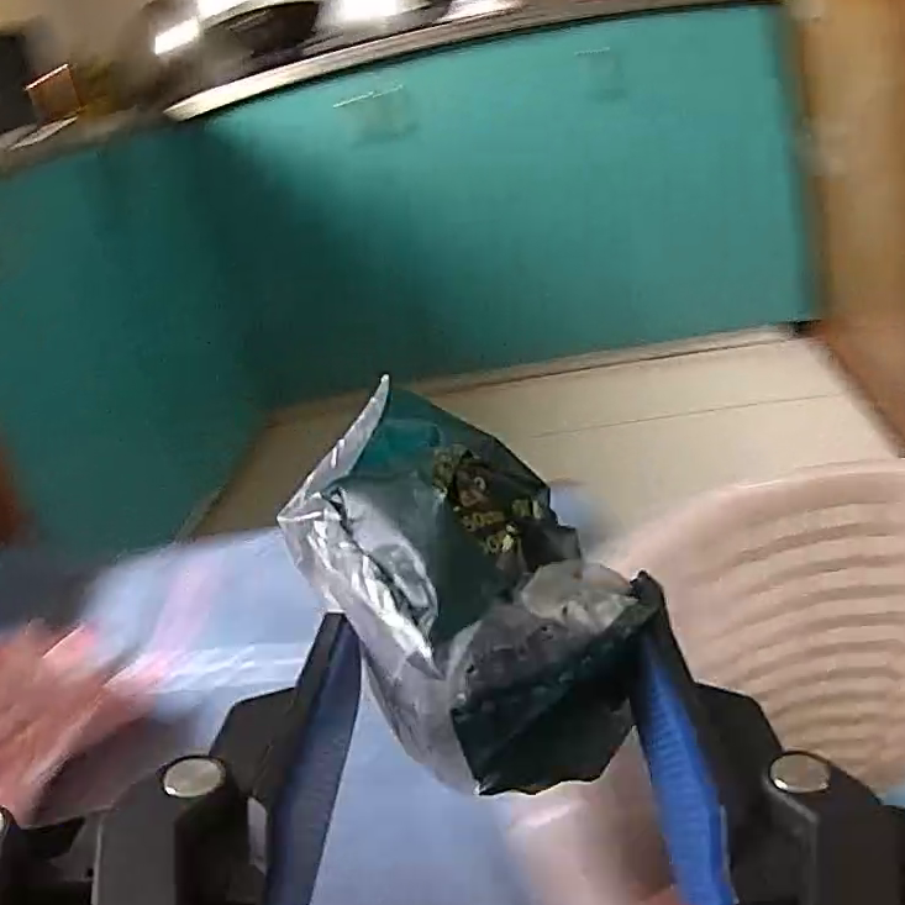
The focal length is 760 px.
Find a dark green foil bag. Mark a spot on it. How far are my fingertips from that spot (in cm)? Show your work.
Where the fingertips would meet: pixel (507, 650), depth ≈ 12.9 cm
Dark green foil bag: pixel (494, 640), depth ≈ 10.2 cm
Ahead = object depth - fingertip depth = 10.2 - 12.9 = -2.7 cm
Right of the fingertips ≈ -0.2 cm
Down from the fingertips ≈ -0.9 cm
Straight-line distance = √(ahead² + right² + down²) = √((-2.7)² + (-0.2)² + (-0.9)²) = 2.9 cm
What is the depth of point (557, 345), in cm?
164.5
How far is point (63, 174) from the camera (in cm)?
102.6
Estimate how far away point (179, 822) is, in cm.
6.5
